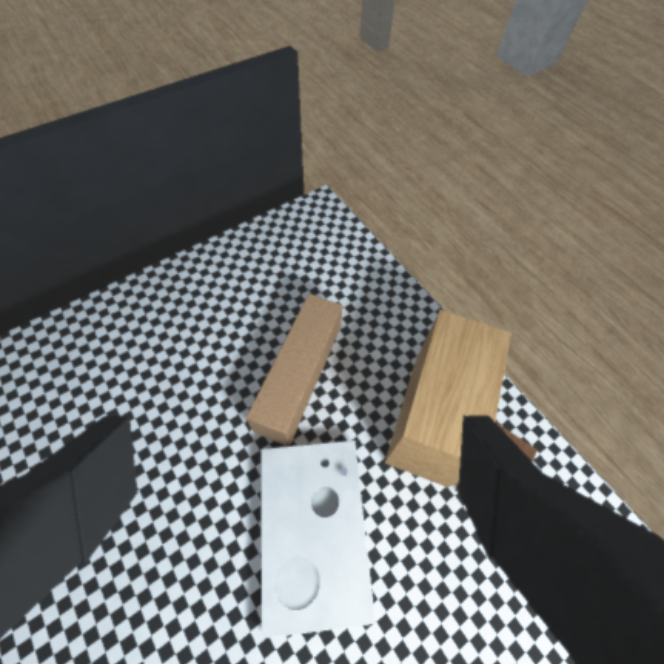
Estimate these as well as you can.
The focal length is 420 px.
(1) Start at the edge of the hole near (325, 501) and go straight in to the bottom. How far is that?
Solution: 0.9 in
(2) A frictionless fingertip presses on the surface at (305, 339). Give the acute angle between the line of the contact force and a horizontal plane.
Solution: 90°
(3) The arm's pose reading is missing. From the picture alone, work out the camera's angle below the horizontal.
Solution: 63°
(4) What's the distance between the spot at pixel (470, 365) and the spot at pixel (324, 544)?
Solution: 8.8 in
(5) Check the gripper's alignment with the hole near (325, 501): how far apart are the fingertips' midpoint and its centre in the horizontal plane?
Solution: 1.0 in
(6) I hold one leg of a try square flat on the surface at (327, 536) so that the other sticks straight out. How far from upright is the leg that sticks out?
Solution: 0°
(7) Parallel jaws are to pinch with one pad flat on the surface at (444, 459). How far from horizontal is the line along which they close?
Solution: 1°
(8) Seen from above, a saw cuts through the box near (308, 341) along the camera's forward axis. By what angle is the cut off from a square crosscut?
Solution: 69°
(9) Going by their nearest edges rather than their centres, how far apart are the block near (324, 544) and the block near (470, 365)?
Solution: 1.3 in
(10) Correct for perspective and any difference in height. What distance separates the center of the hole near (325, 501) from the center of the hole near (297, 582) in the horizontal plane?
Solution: 2.9 in
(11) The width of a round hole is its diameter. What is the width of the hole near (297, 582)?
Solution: 1.6 in
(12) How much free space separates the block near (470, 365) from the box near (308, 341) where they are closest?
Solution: 4.2 in
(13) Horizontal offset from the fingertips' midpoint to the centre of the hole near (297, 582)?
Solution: 1.8 in
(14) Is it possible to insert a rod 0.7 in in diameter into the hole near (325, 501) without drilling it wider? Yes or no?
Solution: Yes
